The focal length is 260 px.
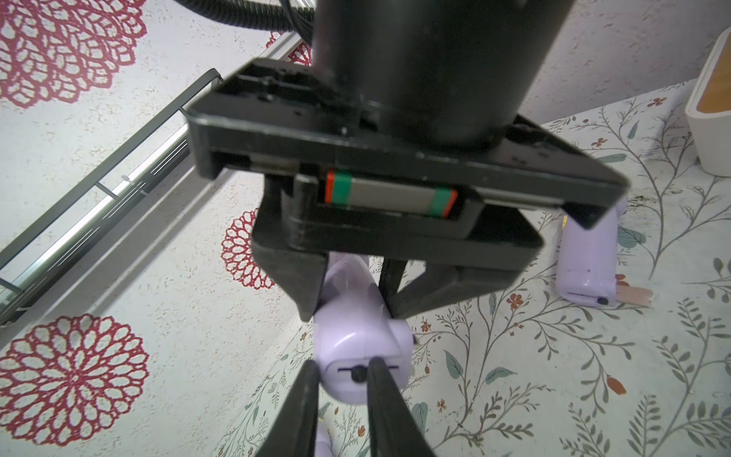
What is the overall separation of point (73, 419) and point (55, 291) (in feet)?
0.69

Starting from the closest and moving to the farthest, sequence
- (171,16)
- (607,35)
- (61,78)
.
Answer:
1. (607,35)
2. (61,78)
3. (171,16)

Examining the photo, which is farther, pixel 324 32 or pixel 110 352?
pixel 110 352

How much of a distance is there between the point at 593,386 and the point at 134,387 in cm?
66.4

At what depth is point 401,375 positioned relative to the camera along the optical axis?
9.6 centimetres

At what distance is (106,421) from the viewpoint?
45.7cm

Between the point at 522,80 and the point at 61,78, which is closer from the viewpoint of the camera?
the point at 522,80

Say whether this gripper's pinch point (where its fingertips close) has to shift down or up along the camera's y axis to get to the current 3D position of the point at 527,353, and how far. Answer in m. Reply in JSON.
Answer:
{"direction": "down", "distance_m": 0.056}

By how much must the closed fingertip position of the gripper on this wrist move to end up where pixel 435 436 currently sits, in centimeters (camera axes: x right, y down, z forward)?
(8.2, 13.3, 14.2)

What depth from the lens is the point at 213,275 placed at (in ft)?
1.71

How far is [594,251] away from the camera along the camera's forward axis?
215mm

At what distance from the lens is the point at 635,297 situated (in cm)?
19.9

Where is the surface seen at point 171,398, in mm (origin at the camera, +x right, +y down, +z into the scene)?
(-342, 314, 497)

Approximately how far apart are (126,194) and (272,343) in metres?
0.38

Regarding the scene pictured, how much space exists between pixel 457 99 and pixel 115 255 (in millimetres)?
599

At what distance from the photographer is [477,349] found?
0.26 metres

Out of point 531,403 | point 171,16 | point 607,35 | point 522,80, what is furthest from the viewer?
point 171,16

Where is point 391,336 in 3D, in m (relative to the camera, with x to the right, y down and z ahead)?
(0.016, 0.038, 0.095)

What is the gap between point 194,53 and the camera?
0.49m

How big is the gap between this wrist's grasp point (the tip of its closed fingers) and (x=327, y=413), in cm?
31.8

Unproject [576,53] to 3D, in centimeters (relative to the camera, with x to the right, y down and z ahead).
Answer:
(34.9, -24.5, 38.9)

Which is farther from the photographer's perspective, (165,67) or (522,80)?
(165,67)

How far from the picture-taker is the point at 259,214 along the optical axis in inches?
2.82

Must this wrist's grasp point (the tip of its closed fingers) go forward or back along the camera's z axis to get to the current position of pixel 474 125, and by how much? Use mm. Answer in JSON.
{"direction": "back", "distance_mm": 42}

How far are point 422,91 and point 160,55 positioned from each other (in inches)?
24.38

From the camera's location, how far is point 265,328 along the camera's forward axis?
56.8cm
